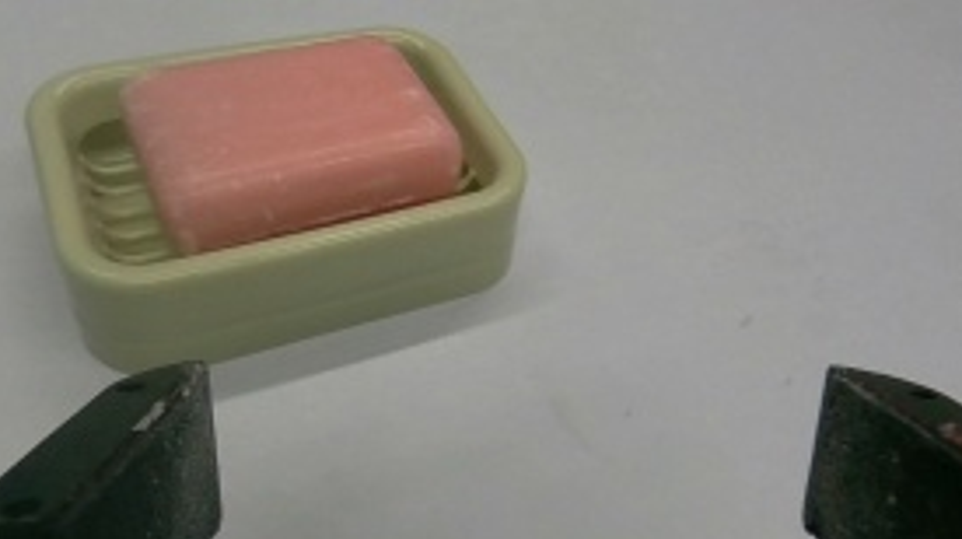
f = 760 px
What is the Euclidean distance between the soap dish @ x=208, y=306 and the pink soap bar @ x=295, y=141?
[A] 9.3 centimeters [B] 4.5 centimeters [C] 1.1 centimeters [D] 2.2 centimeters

B

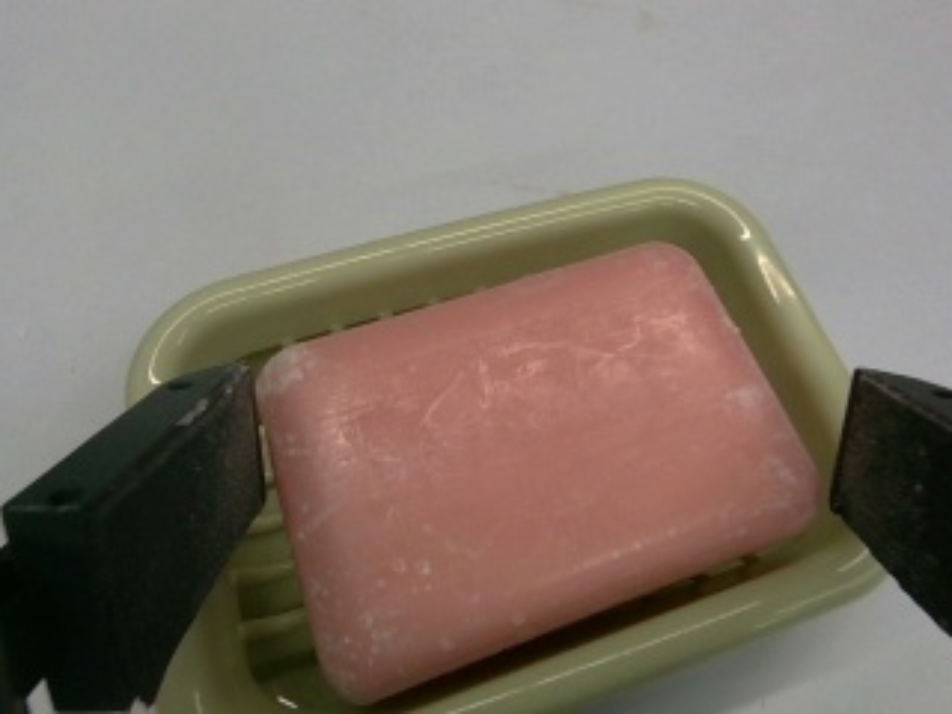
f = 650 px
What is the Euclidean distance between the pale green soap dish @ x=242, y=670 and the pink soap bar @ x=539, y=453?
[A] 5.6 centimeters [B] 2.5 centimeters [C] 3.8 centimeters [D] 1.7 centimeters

A

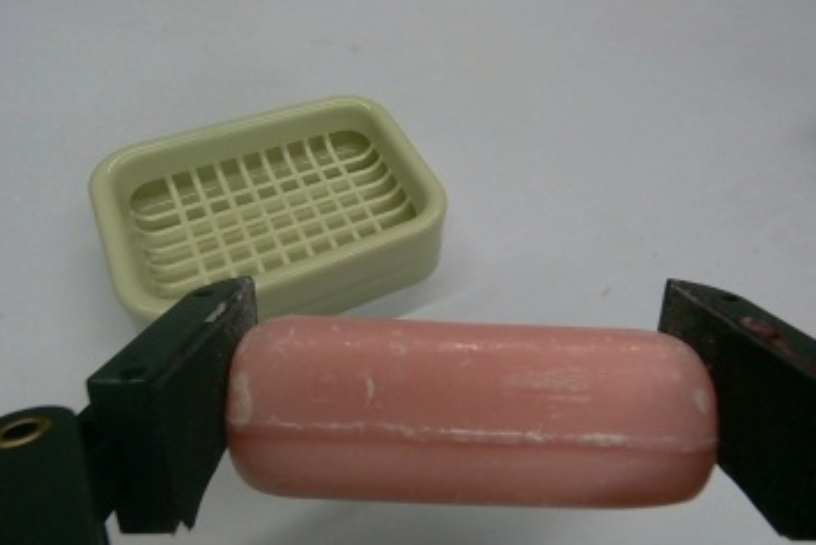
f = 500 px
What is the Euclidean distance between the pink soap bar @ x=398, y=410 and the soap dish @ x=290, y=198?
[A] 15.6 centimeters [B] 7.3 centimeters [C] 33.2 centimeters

A

